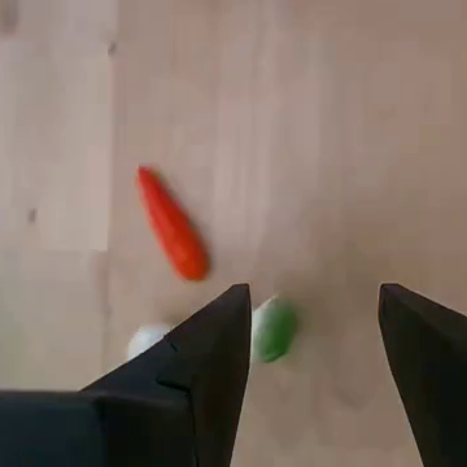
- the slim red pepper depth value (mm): 178
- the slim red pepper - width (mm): 14
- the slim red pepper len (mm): 56
